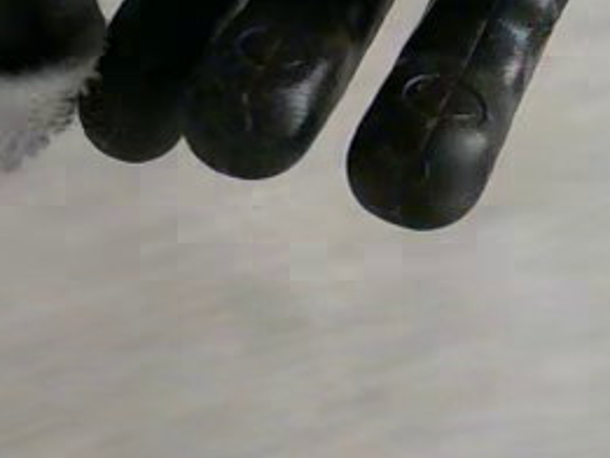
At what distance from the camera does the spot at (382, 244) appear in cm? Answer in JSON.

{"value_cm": 57.6}

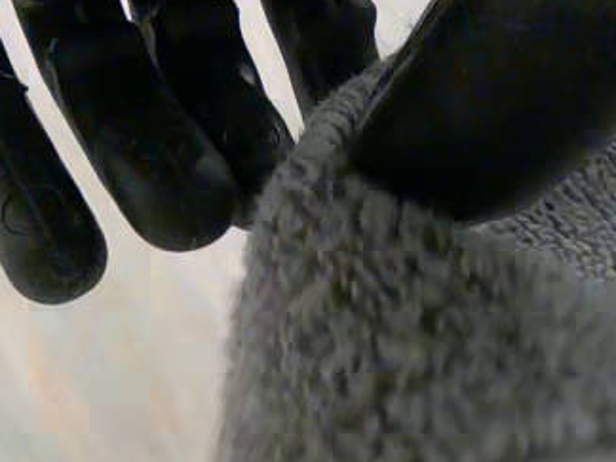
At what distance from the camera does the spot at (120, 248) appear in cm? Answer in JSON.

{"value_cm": 49.5}

